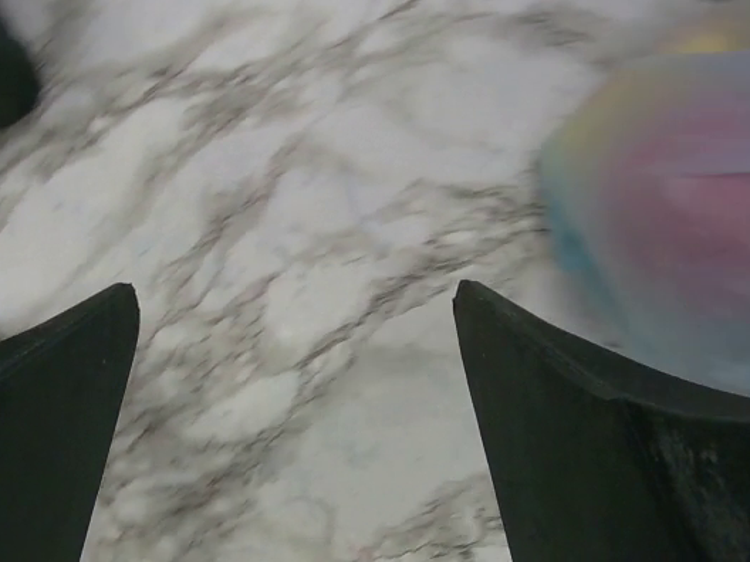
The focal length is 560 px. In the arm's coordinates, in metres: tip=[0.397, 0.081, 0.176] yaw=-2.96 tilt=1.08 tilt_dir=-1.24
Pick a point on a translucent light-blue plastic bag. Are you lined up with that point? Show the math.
Translucent light-blue plastic bag: at (676, 222)
Spot straight below the gripper: (386, 313)
Gap right in the image ≈ 0.111 m
Gap up in the image ≈ 0.025 m
Image right, in the arm's axes = (cos(yaw), sin(yaw)) = (cos(-2.96), sin(-2.96)) = (-0.984, -0.181)
Image up, in the arm's axes = (-sin(yaw), cos(yaw)) = (0.181, -0.984)
Move = gap right × image right + gap up × image up = 0.111 × (-0.984, -0.181) + 0.025 × (0.181, -0.984) = (-0.105, -0.045) m
New position = tip + move = (0.397, 0.081) + (-0.105, -0.045) = (0.292, 0.036) m
Distance to move = √((-0.105)² + (-0.045)²) = 0.114 m
Lined up (within 0.02 m)? 0.114 ≥ 0.02, so no
